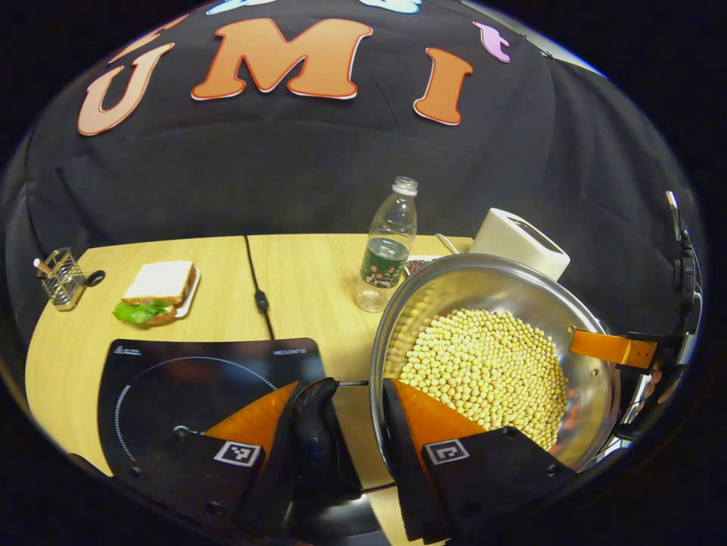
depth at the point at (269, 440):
65 millimeters
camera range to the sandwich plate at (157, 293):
228 millimeters
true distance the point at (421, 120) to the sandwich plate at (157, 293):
633 millimeters
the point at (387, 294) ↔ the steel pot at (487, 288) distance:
135 millimeters
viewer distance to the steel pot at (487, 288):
189 millimeters
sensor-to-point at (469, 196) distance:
635 millimeters
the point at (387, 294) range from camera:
299 millimeters
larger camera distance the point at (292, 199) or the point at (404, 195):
the point at (292, 199)
